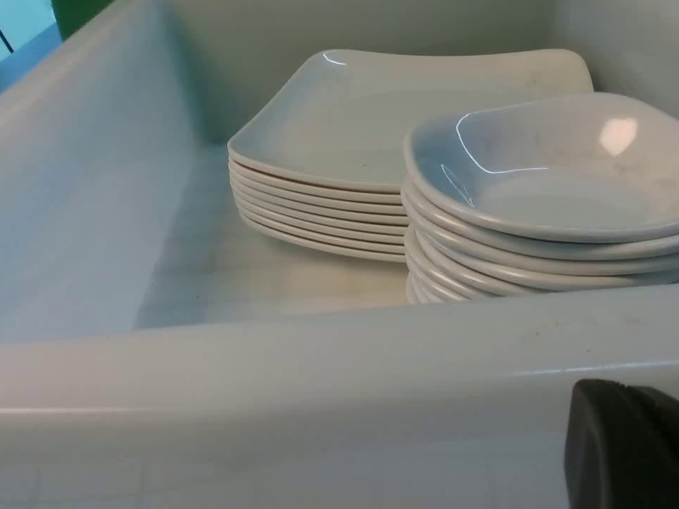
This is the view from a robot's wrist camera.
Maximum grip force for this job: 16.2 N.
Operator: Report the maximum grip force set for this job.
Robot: 16.2 N
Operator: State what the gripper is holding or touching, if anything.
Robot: Nothing that can be seen
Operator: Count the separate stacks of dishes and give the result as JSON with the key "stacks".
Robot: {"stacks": 2}
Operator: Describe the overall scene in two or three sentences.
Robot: A glossy white container, like a bin or sink, holds pale dishes piled up inside it. Flatter square plates with rounded corners sit toward the back, and deeper bowl-like dishes sit in front of them on the right. A dark object pokes in at the lower right, and bits of blue and green show at the upper left.
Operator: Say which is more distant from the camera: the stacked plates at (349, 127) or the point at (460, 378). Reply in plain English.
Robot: Between the stacked plates at (349, 127) and the point at (460, 378), the more distant from the lens is the stacked plates at (349, 127).
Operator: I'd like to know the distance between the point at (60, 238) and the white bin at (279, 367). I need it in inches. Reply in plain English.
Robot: The direct distance between the point at (60, 238) and the white bin at (279, 367) works out to 9.3 inches.
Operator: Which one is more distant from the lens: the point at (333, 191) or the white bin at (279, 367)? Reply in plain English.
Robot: When the point at (333, 191) and the white bin at (279, 367) are compared by camera distance, the farther is the point at (333, 191).
